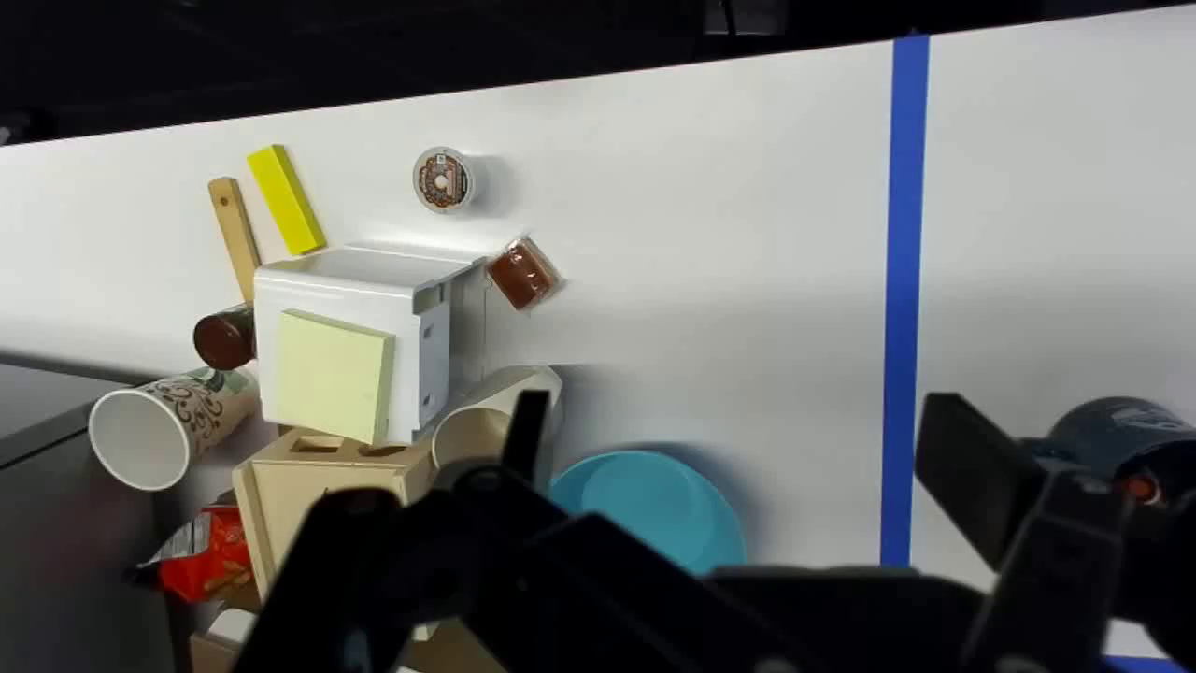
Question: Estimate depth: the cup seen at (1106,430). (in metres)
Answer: 0.471 metres.

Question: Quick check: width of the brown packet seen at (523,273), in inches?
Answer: 1.9 inches.

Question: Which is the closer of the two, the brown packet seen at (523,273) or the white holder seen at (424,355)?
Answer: The white holder.

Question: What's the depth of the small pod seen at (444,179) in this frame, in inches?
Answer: 20.5 inches.

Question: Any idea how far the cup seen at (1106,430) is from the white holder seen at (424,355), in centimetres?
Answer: 47.2 centimetres.

